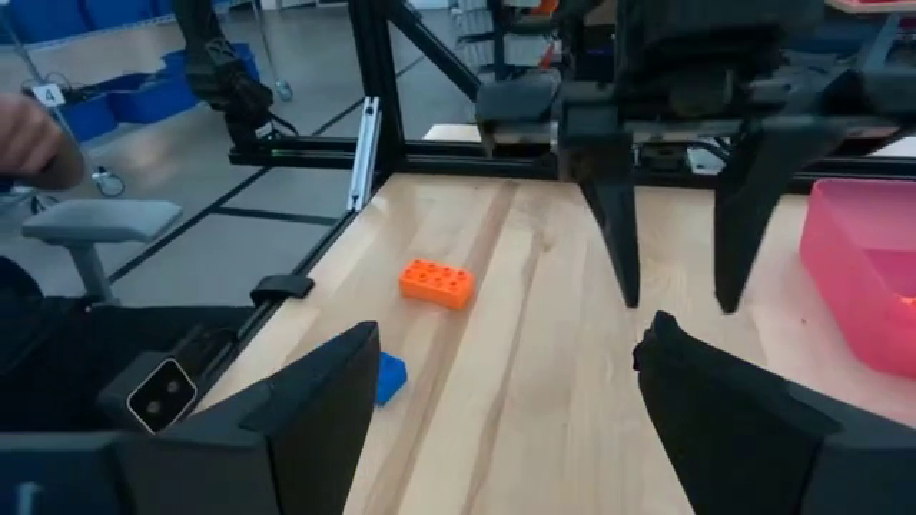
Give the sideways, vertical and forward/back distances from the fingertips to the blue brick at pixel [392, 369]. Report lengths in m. 0.060 metres to the left, then 0.137 metres down, then 0.192 metres forward
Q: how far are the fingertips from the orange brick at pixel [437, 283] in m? 0.303 metres
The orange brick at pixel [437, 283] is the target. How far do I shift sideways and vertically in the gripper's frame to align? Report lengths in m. 0.032 metres to the left, then 0.108 metres down
